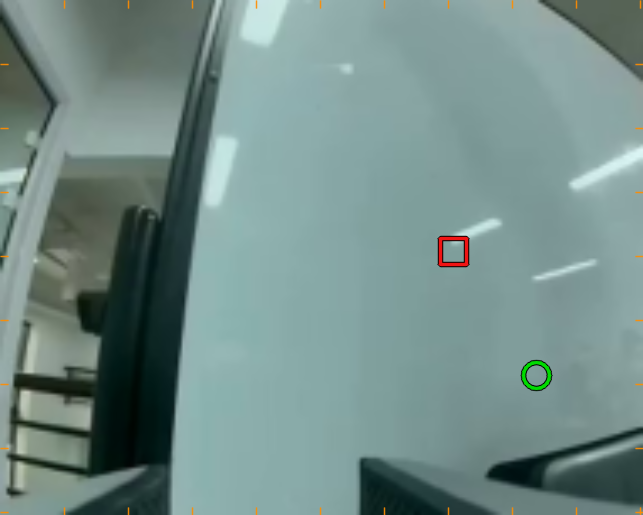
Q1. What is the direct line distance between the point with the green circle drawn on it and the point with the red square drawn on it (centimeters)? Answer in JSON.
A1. {"answer_cm": 11.3}

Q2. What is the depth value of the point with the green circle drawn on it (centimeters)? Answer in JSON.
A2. {"answer_cm": 23.1}

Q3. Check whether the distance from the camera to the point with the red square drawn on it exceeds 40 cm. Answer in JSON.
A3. {"answer": false}

